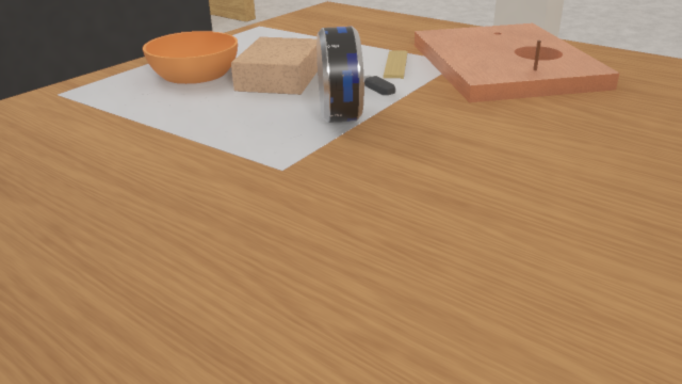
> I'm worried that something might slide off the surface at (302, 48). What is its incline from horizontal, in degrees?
0
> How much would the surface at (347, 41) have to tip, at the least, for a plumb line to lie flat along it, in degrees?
62
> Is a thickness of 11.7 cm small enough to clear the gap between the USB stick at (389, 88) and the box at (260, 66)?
No.
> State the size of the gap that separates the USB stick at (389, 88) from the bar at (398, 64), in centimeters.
1.8
